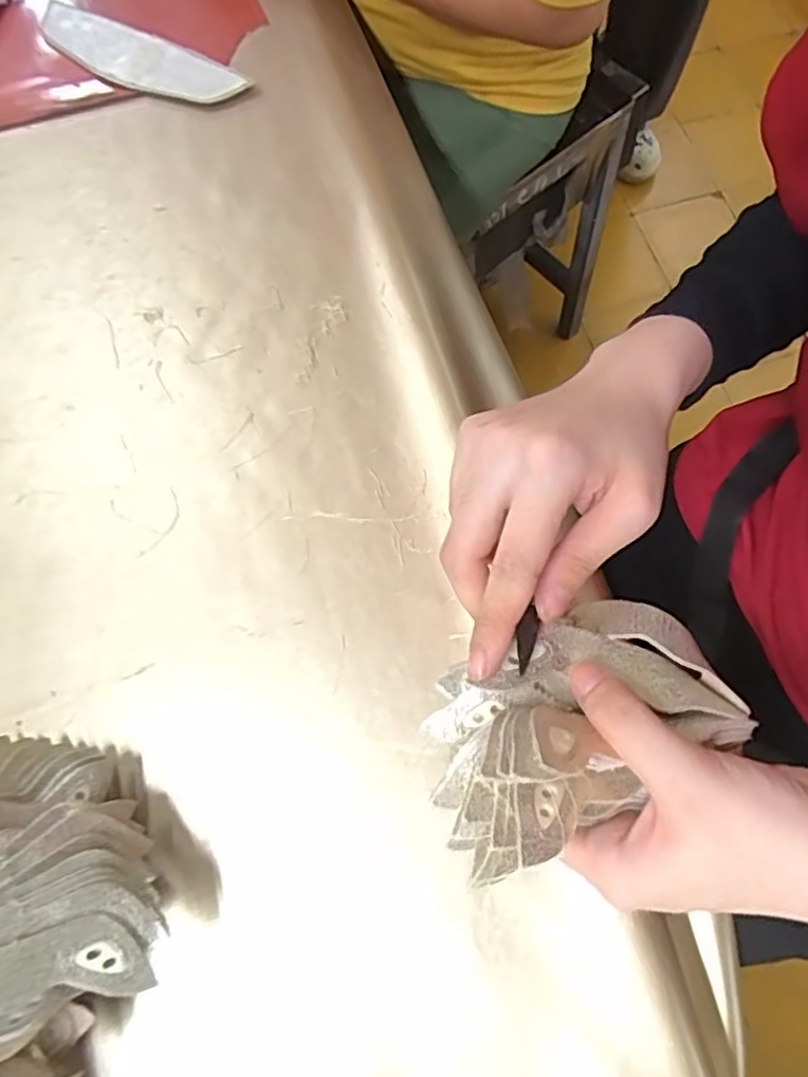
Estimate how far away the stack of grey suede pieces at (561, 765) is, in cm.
25.2
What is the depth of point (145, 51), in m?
0.53
